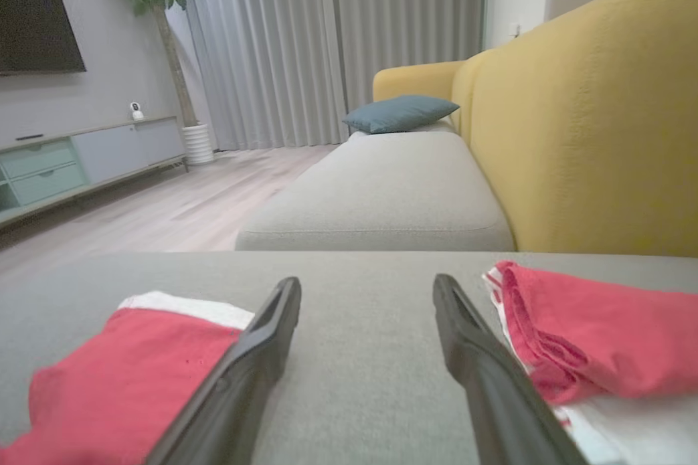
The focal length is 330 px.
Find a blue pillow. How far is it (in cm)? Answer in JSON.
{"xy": [407, 112], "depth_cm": 159.7}
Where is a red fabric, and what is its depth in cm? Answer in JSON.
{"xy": [108, 398], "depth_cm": 19.4}
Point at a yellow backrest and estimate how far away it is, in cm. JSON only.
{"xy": [631, 137], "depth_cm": 41.2}
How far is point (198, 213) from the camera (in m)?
1.886
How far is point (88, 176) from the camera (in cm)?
209.5
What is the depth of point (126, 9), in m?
2.644
